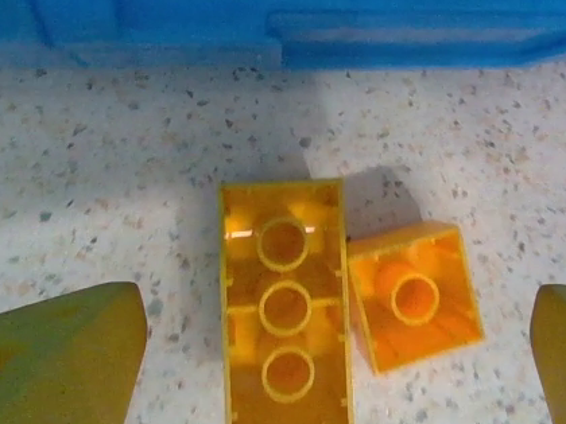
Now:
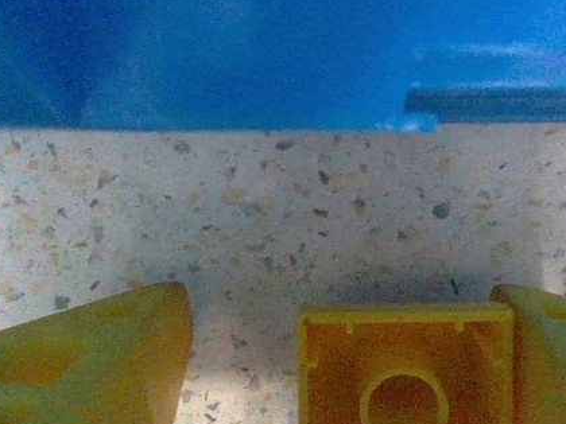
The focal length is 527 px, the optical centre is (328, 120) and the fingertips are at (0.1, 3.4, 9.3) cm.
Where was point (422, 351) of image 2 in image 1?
[292, 208]
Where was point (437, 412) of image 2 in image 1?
[302, 244]
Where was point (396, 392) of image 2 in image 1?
[278, 233]
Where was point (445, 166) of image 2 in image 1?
[307, 114]
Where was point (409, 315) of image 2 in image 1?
[284, 183]
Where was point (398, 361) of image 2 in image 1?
[279, 213]
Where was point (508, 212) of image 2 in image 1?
[346, 142]
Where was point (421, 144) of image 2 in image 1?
[291, 100]
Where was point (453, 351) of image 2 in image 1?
[309, 207]
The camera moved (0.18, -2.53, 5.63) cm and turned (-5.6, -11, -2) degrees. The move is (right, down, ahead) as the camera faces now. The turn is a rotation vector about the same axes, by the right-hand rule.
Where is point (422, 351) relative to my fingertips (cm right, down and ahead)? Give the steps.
Same point in image 1: (292, 208)
Lens distortion: small
Corrected for the turn = (292, 208) rotated by (5.6, 11, 2) degrees = (391, 156)
Shift in y = 156 - 351 = -195 px
Pixels from centre = 156 - 120 = 36 px
Depth = (focal length × move down - pixels from centre × move ahead) / shift = (527 × (-2.53) - 36 × 5.63) / (-195) = (-1333.31 - 202.68) / (-195) = -1535.99 / (-195) = 7.9 cm
Right of the camera = (x - centre x) × depth / focal length = (422 - 328) × 7.9 / 527 = 1.4 cm
Down from the camera = (y - centre y) × depth / focal length = (351 - 120) × 7.9 / 527 = 3.5 cm
From the fingertips = (right, down, depth) - fingertips = (1.4, 3.5, 7.9) - (0.1, 3.4, 9.3) = (1.3, 0.1, -1.4) cm
Is that point where the fingertips would close? yes
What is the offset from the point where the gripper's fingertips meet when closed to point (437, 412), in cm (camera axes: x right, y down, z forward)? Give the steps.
Same point in image 1: (302, 244)
Lens distortion: small
Corrected for the turn = (302, 244) rotated by (5.6, 11, 2) degrees = (400, 192)
Shift in y = 192 - 412 = -220 px
Pixels from centre = 192 - 120 = 72 px
Depth = (focal length × move down - pixels from centre × move ahead) / shift = (527 × (-2.53) - 72 × 5.63) / (-220) = (-1333.31 - 405.36) / (-220) = -1738.67 / (-220) = 7.9 cm
Right of the camera = (x - centre x) × depth / focal length = (437 - 328) × 7.9 / 527 = 1.6 cm
Down from the camera = (y - centre y) × depth / focal length = (412 - 120) × 7.9 / 527 = 4.4 cm
From the fingertips = (right, down, depth) - fingertips = (1.6, 4.4, 7.9) - (0.1, 3.4, 9.3) = (1.5, 1.0, -1.4) cm
Is that point where the fingertips would close? yes
